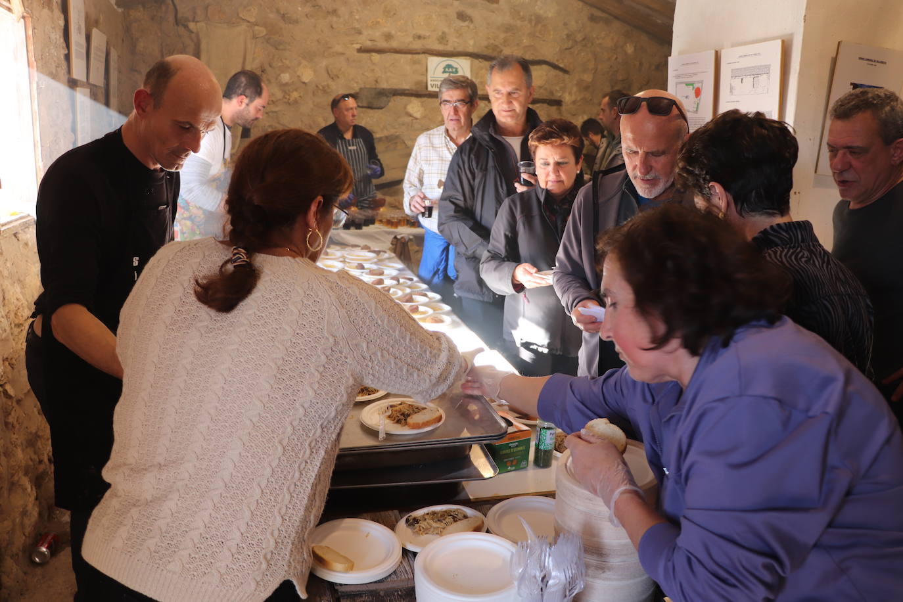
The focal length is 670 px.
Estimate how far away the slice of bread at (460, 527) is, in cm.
142.1
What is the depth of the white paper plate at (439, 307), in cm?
322.7
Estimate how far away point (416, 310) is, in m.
3.082
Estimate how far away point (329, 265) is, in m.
4.141
